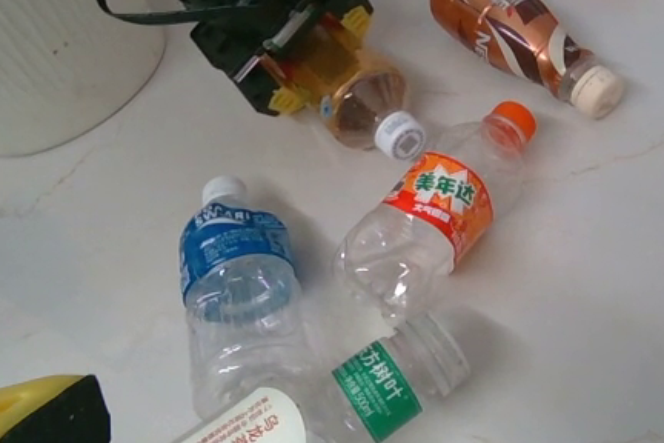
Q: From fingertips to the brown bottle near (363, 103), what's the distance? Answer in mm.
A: 316 mm
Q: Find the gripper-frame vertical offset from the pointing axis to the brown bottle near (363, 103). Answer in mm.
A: 55 mm down
